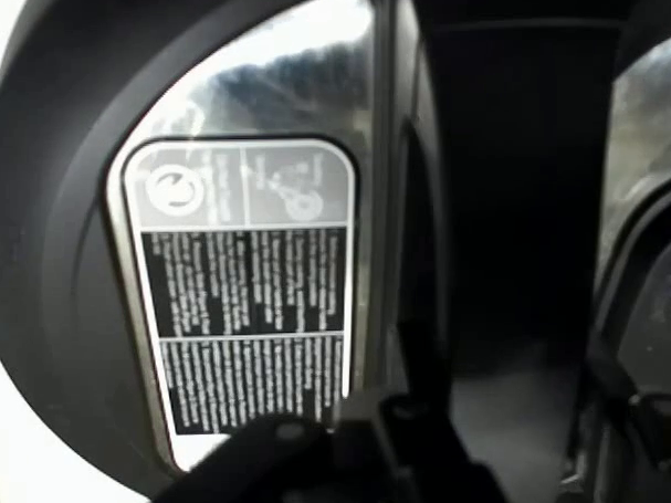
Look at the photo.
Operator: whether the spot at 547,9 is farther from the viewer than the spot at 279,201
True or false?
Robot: False
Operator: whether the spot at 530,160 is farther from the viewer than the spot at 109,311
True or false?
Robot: False
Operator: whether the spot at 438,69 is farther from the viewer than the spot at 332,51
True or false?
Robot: False
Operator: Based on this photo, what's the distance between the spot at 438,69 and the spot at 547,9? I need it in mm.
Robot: 20 mm
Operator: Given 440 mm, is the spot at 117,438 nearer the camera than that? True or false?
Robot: True
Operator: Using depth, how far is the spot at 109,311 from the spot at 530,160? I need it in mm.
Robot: 99 mm
